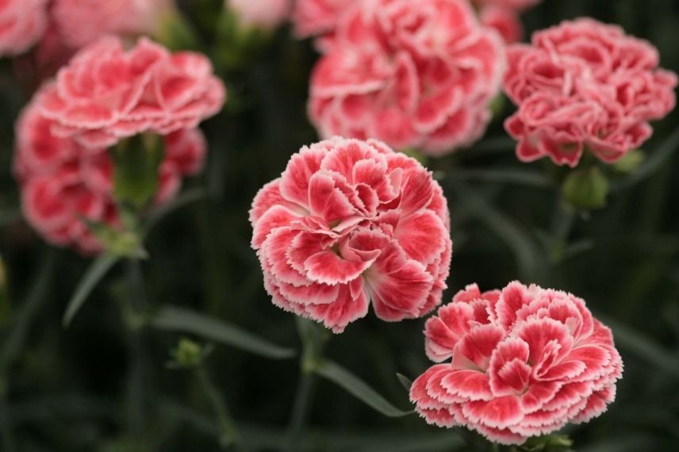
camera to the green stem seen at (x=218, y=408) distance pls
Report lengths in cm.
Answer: 38.9 cm.
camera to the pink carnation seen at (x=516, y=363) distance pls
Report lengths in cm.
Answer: 31.4 cm.
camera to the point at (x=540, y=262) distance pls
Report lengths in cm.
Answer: 44.0 cm.
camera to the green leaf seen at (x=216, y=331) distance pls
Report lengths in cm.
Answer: 41.3 cm.
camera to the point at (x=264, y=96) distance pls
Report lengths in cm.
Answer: 55.2 cm.
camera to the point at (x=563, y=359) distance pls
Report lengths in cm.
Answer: 31.8 cm.
